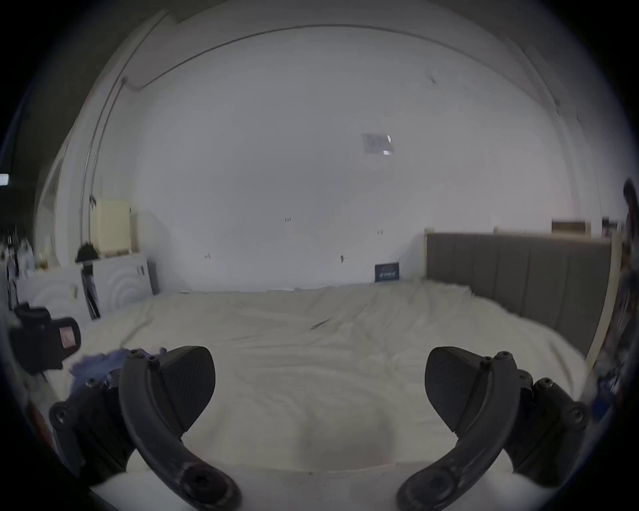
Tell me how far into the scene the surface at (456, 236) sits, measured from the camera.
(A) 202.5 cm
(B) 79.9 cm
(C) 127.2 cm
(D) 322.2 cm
(B) 79.9 cm
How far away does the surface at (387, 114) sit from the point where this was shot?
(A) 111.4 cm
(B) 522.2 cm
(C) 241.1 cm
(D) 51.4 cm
(A) 111.4 cm
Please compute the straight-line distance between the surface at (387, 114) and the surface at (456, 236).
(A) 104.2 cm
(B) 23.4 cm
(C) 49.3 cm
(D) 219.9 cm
(A) 104.2 cm
